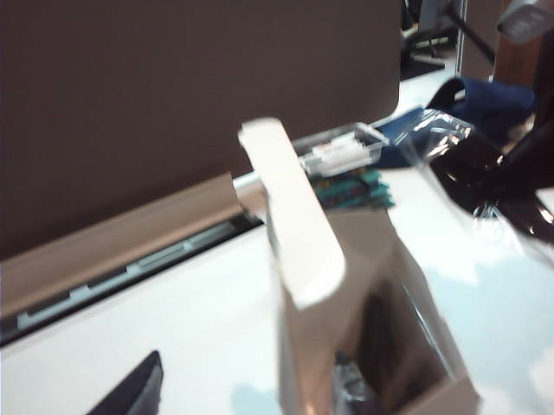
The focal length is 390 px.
### Tell me the distance between the camera and pixel (x=360, y=133). Measure in mm.
About 639mm.

### Determine whether pixel (x=121, y=292) is positioned at a distance of less than 1000mm from the camera. (Y/N)
Y.

### Answer this for the image: pixel (x=517, y=63) closer to the camera than pixel (x=28, y=287)? (Y/N)
N.

### Depth of pixel (x=260, y=359) minus depth of pixel (x=126, y=393), in mm?
About 317mm.

### Where along the depth axis is pixel (x=235, y=384), counting from the camera, in mm?
About 376mm.

